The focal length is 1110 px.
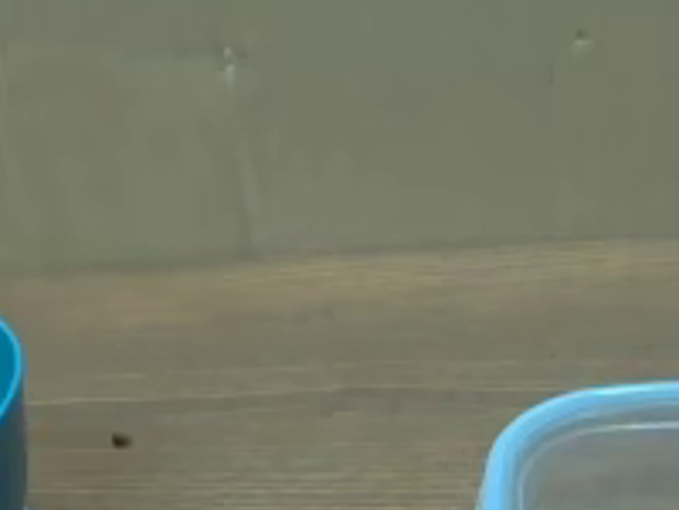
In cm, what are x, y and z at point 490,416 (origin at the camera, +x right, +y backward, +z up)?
(6.4, -46.7, -6.9)

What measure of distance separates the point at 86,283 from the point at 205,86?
0.14 metres

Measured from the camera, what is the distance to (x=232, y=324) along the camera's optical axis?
0.58 m

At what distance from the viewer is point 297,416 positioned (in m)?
0.48

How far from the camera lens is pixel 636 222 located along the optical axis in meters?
0.61

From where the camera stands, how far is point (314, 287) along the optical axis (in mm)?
609

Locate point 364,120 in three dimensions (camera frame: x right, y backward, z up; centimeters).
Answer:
(1.4, -61.5, 7.4)

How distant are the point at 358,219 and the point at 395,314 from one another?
90 mm

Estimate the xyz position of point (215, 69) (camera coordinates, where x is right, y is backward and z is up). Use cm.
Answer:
(-6.9, -61.7, 10.2)

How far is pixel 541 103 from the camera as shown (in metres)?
0.60

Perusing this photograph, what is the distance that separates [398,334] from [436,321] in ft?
0.07

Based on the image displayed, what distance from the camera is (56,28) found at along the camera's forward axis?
0.62 meters

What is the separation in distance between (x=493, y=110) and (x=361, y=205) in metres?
0.09

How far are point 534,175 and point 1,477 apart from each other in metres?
0.38

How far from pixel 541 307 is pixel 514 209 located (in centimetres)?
8.5

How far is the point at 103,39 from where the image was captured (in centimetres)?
61.9

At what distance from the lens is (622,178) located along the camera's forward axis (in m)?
0.60

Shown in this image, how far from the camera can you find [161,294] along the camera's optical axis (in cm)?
62.5
